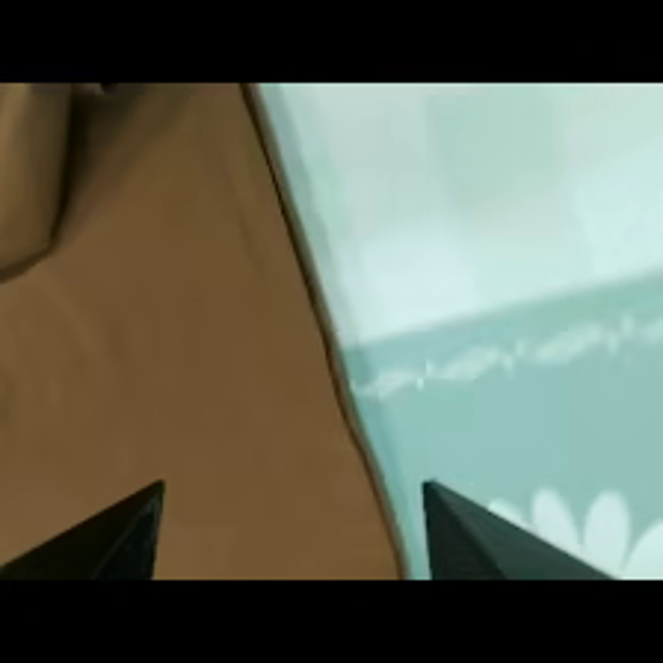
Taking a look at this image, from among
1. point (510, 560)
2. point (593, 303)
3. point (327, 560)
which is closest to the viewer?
point (510, 560)

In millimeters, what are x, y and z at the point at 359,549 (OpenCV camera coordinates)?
(34, 85, 318)

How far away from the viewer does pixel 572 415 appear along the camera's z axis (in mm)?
251

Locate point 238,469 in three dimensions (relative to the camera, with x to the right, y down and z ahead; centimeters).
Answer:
(-2.4, 5.0, 33.4)

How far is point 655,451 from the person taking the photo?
0.787 feet

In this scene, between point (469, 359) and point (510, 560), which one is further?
point (469, 359)

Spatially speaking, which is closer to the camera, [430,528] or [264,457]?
[430,528]

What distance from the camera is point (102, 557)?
14.5 centimetres

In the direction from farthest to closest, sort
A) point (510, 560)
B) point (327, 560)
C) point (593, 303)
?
point (327, 560) → point (593, 303) → point (510, 560)

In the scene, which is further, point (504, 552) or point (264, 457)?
point (264, 457)

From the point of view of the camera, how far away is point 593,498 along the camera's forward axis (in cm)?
25.5

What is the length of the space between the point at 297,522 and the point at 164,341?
0.109 meters

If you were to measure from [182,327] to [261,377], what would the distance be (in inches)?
1.84

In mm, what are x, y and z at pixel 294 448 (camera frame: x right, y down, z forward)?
(3, 38, 319)

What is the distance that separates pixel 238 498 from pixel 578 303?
183mm

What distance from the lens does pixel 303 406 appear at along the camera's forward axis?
31.1cm

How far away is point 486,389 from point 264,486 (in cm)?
12.1

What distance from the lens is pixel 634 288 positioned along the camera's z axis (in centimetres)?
23.0

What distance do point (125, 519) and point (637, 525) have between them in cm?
18.9

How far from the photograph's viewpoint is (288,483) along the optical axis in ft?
1.068

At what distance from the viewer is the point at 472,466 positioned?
0.277 m

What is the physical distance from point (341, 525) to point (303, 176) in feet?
0.523

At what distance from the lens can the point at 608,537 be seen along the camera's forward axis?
10.08 inches
